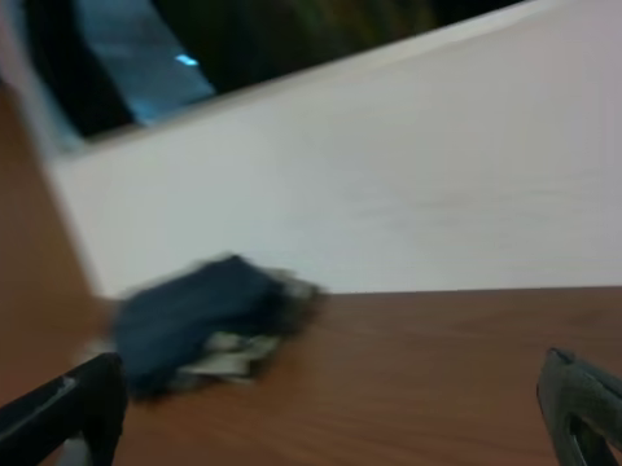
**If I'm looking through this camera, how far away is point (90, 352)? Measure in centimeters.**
Point (90, 352) sits about 76.9 cm away.

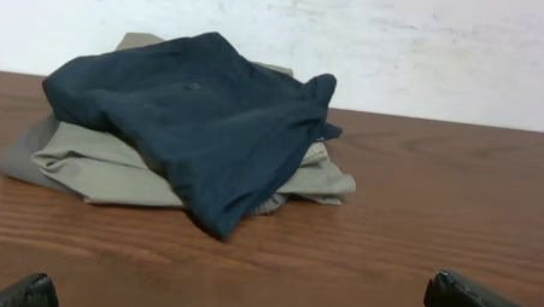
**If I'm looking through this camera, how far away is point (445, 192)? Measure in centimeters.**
Point (445, 192) sits about 47.1 cm away.

